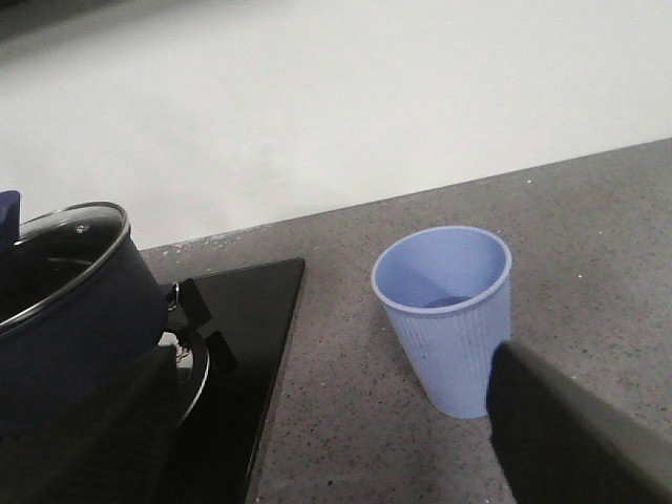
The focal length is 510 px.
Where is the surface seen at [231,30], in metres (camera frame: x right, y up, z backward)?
(-0.111, 0.214, -0.529)

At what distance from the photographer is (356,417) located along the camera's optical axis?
1.195 ft

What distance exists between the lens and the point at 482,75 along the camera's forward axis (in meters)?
0.534

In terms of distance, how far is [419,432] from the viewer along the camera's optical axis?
34.0cm

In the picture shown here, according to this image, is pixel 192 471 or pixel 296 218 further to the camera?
pixel 296 218

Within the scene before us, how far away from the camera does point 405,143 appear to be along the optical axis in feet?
1.909

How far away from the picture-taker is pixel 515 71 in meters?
0.530

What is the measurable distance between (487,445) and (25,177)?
2.026 feet

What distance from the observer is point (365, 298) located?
47.2 centimetres

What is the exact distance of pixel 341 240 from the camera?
0.565 metres

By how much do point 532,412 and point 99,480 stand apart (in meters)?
0.072

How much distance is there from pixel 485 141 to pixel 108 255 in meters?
0.408

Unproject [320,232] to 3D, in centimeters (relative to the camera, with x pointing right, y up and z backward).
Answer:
(-2.2, 1.0, -59.2)

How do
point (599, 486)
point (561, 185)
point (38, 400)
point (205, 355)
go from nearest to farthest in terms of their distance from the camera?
point (599, 486) < point (38, 400) < point (205, 355) < point (561, 185)

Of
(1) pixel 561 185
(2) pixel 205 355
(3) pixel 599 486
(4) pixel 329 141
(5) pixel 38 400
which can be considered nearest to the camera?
(3) pixel 599 486

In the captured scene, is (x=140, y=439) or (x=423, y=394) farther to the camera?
(x=423, y=394)

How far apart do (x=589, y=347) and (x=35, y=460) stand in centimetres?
36.1

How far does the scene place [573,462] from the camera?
0.080 metres

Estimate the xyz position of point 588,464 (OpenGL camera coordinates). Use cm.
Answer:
(3.7, -3.3, -7.7)

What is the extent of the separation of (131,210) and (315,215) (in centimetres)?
23.8

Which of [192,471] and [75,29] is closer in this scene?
[192,471]

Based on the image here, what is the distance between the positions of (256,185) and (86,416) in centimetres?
55.7

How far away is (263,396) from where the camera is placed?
39.9 centimetres
